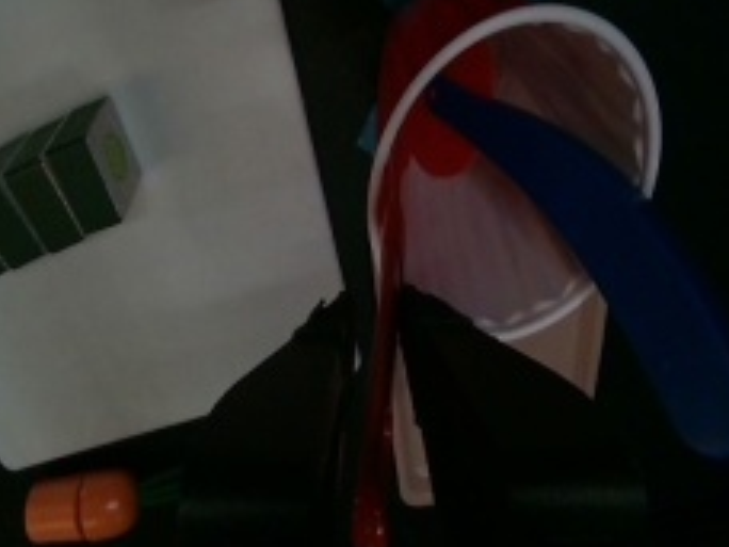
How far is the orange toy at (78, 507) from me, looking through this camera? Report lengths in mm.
Maybe 361 millimetres.
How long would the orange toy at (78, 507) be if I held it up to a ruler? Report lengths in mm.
80 millimetres.
